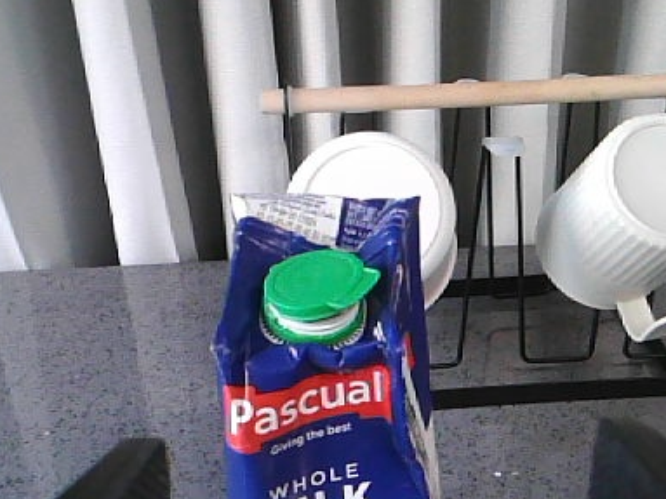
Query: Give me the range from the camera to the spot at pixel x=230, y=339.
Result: Approximately 24.3 centimetres
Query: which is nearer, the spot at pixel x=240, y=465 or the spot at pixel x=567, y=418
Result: The spot at pixel x=240, y=465
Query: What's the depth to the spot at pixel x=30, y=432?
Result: Approximately 50.2 centimetres
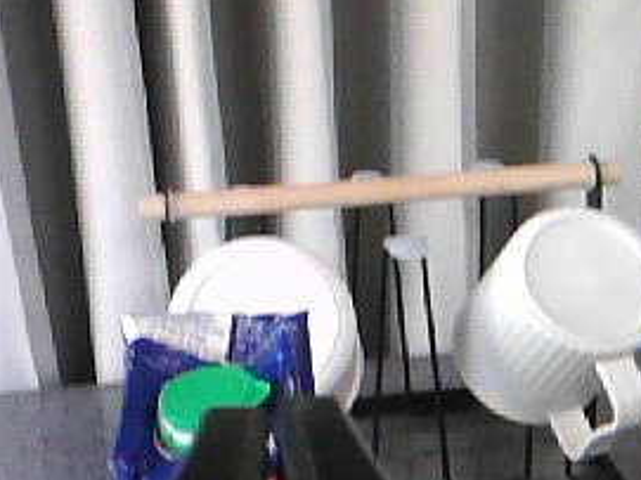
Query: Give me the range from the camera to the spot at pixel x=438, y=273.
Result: Approximately 74.4 centimetres
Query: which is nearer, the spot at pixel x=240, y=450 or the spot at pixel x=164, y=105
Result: The spot at pixel x=240, y=450
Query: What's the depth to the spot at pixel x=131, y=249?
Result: Approximately 71.9 centimetres
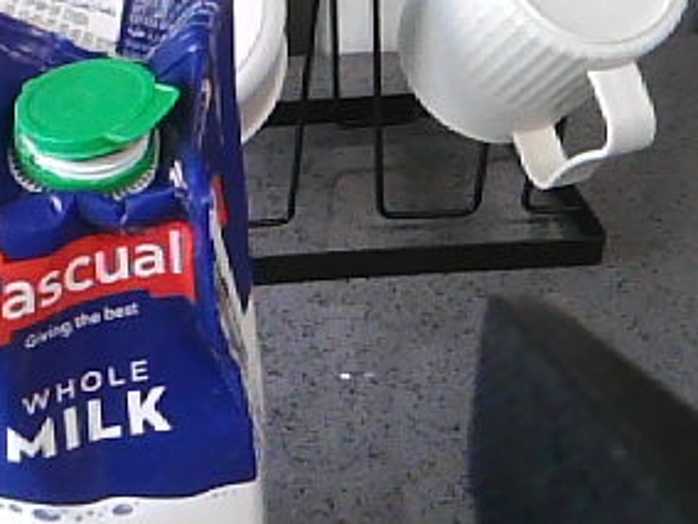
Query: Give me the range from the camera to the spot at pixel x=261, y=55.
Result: Approximately 40.7 centimetres
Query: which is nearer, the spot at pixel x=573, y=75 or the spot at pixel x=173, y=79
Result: The spot at pixel x=173, y=79
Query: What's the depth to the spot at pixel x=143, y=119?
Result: Approximately 23.6 centimetres
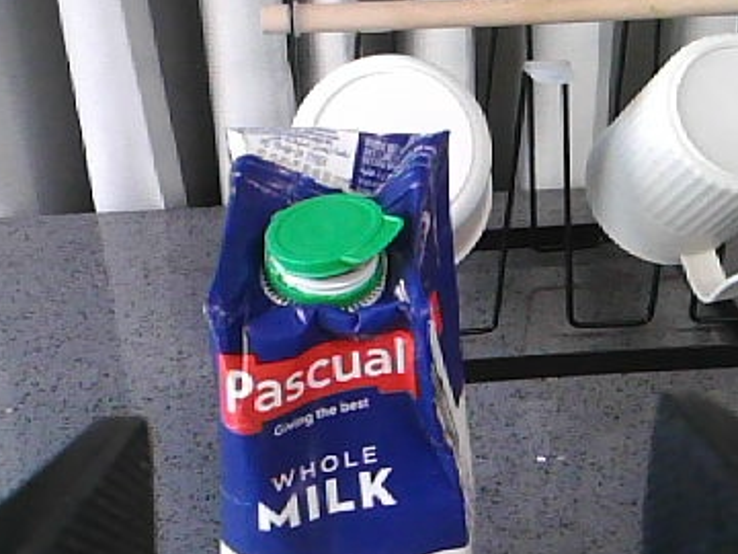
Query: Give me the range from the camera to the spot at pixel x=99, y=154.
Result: Approximately 64.7 centimetres
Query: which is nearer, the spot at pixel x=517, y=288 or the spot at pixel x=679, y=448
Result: The spot at pixel x=679, y=448
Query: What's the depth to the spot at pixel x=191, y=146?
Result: Approximately 66.6 centimetres
